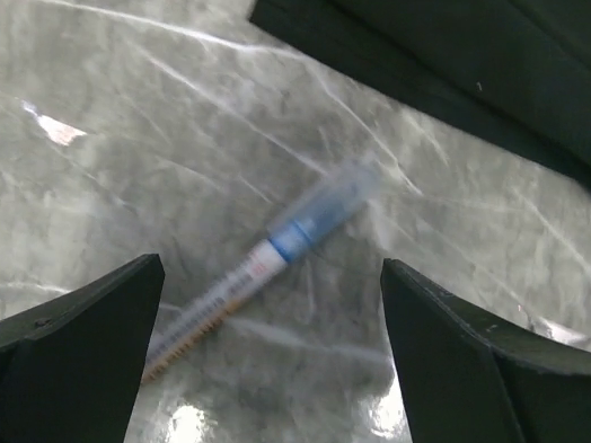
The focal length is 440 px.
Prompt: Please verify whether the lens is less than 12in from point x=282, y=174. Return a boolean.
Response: True

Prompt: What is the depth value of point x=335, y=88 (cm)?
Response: 16.0cm, roughly.

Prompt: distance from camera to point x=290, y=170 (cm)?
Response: Close to 15.9cm.

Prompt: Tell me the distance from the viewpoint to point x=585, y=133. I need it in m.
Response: Looks like 0.135m.

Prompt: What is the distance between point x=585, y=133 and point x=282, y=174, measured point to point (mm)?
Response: ~97mm

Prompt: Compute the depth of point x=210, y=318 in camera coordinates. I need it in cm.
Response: Roughly 14.6cm.

